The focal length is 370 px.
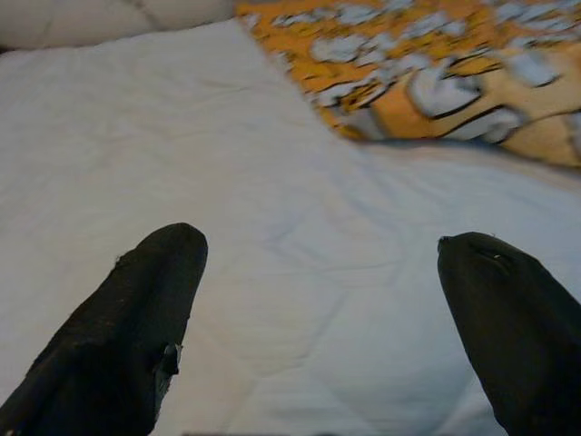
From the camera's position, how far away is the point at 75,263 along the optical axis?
392mm

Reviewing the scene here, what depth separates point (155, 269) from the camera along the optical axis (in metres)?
0.07

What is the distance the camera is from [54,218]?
1.480 feet

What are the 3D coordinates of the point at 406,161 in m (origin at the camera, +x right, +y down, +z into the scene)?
(0.146, -0.078, 0.483)

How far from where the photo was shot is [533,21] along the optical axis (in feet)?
2.86

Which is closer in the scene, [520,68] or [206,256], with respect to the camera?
[206,256]

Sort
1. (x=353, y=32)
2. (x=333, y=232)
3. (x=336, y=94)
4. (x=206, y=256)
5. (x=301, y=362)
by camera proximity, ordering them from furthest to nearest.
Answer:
(x=353, y=32)
(x=336, y=94)
(x=333, y=232)
(x=301, y=362)
(x=206, y=256)

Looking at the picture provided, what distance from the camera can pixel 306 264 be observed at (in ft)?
1.22

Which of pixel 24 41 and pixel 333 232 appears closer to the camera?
pixel 333 232

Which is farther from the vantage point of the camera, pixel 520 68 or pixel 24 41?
pixel 24 41

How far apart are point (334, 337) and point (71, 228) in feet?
1.08

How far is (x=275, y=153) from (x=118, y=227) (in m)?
0.23

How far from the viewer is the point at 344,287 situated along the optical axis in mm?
348

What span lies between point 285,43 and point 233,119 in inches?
14.64

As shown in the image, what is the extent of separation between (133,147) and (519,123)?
0.53 meters

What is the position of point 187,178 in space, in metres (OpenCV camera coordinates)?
(-0.141, -0.057, 0.495)

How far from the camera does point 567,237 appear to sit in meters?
0.37

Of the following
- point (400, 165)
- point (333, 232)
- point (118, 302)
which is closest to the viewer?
point (118, 302)

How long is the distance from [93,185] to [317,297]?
0.35m

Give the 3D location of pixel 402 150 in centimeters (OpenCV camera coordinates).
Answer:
(14.7, -9.6, 50.1)

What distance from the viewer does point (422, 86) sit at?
0.48 metres

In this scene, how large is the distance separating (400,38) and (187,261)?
887 millimetres

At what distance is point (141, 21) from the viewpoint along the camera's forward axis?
105.3cm
